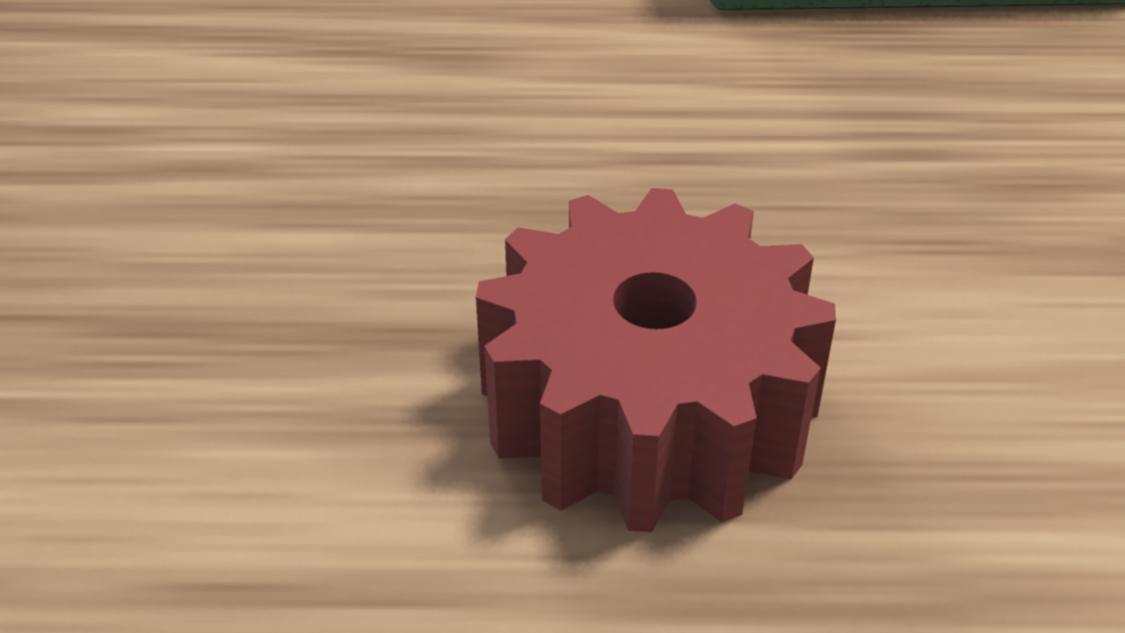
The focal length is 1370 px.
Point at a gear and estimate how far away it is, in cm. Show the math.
Location: (649, 383)
Edges: (480, 371), (830, 349)
Apparent size = sqrt((830 - 480)**2 + (371 - 349)**2) = 351 px
True size ~ 5.3 cm
Depth = focal length * true size / apparent size = 1370 * 5.3 / 351 = 20.7 cm
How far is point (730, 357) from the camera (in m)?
0.199
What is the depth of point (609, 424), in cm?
19.7
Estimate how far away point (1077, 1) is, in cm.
30.7
